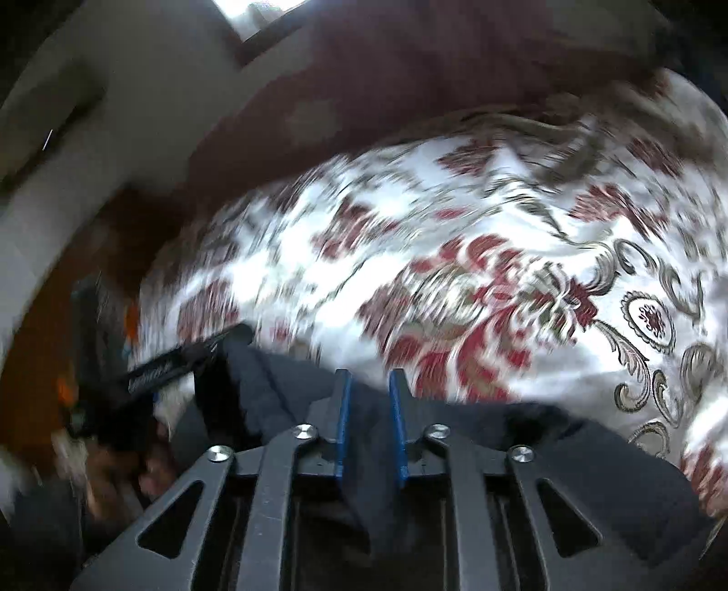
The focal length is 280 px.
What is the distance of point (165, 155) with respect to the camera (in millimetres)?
916

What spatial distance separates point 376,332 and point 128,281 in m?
1.310

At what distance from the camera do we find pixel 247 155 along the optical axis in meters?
0.908

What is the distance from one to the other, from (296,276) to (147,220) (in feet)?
4.014

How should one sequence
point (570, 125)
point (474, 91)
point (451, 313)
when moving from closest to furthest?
1. point (451, 313)
2. point (570, 125)
3. point (474, 91)

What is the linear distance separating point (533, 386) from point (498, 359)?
0.028m

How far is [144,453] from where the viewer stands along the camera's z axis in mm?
125

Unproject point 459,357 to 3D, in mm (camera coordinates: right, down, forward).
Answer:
(59, 31, 165)

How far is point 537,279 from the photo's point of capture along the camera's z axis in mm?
167

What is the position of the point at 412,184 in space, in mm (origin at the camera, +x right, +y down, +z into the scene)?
(84, -215, 457)

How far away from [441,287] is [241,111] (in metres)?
1.024

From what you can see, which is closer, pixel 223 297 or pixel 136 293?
pixel 223 297

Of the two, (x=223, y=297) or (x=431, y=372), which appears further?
(x=223, y=297)

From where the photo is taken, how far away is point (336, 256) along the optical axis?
407mm

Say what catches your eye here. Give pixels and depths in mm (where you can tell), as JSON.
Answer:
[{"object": "dark garment", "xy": [568, 459]}, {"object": "bedspread", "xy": [455, 254], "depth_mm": 219}]

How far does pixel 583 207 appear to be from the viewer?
0.276 metres

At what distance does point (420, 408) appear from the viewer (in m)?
0.098

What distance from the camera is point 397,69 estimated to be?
0.550 meters
